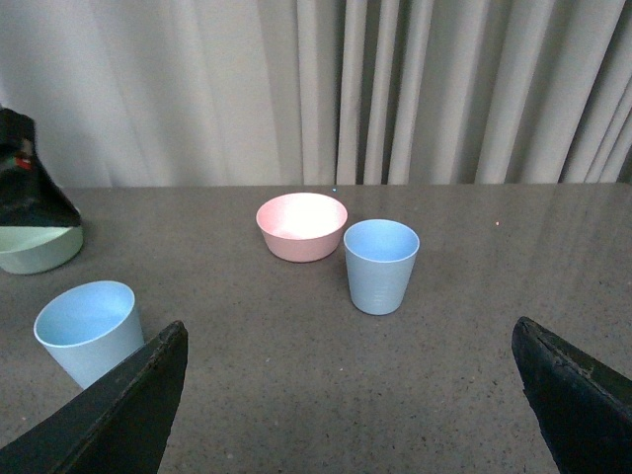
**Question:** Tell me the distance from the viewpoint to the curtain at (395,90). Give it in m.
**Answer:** Somewhere near 0.613 metres.

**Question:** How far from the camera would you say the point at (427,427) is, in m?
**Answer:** Its depth is about 0.317 metres.

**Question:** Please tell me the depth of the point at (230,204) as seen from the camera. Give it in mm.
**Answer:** Maybe 640 millimetres.

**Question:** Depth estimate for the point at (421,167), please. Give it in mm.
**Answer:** Roughly 697 millimetres.

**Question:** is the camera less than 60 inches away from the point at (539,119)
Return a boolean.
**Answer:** True

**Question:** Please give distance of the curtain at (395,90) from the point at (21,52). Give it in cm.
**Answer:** My estimate is 57.8 centimetres.

